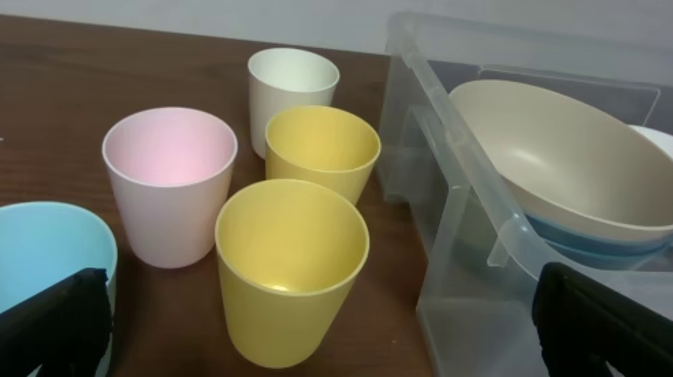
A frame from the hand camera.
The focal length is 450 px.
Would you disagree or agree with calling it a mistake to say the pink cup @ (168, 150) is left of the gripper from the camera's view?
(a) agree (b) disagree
(b)

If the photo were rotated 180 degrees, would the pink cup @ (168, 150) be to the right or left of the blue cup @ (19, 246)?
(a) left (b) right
(a)

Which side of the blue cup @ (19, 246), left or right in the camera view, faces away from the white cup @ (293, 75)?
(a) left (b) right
(a)

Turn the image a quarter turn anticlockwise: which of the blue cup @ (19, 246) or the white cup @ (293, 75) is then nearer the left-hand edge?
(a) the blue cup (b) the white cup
(b)

